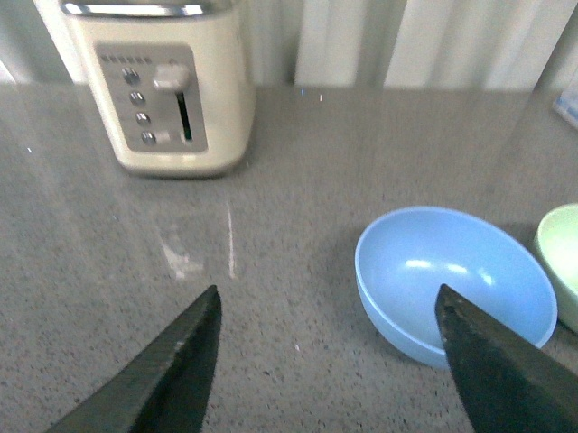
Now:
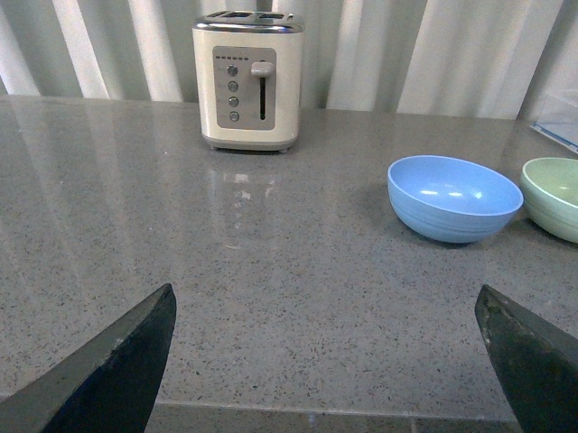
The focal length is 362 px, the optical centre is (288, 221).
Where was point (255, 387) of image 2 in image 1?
out of view
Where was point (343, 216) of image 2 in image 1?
[295, 304]
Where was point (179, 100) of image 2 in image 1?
hidden
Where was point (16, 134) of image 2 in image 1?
out of view
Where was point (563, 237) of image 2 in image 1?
out of view
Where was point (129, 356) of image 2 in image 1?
on the gripper
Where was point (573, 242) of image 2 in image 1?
out of view
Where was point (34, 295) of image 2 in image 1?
out of view
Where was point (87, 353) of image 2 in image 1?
on the gripper
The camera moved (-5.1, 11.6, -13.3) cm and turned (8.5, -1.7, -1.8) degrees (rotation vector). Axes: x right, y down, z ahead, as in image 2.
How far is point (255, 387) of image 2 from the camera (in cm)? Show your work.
In image 1: out of view, so can't triangulate
Depth ≈ 23.4 cm
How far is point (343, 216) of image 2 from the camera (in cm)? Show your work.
In image 1: (295, 304)
Lens distortion: small
Corrected for the turn = (295, 304) rotated by (-8.5, 1.7, 1.8) degrees = (303, 363)
Shift in y = 363 − 216 = 147 px
Pixels from centre = 363 − 221 = 142 px
Depth = (focal length × move down − pixels from centre × move ahead) / shift = (362 × 11.6 − 142 × (-13.3)) / 147 = (4199.2 − (-1888.6)) / 147 = 6087.8 / 147 = 41.4 cm
